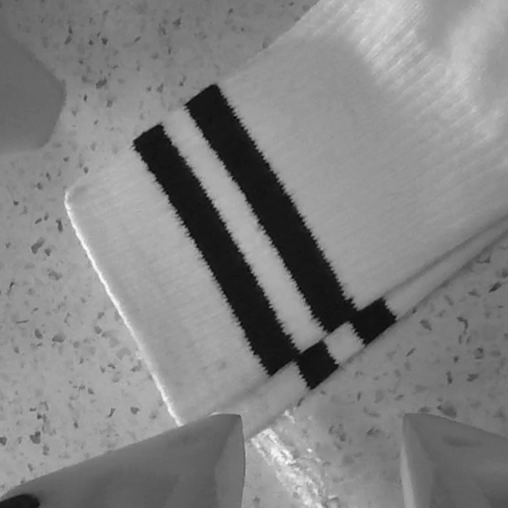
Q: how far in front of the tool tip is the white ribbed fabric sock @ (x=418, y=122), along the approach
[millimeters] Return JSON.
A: {"answer_mm": 59}
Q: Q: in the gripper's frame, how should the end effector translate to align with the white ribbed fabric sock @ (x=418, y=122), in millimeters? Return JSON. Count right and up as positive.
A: {"right_mm": 24, "up_mm": 43}
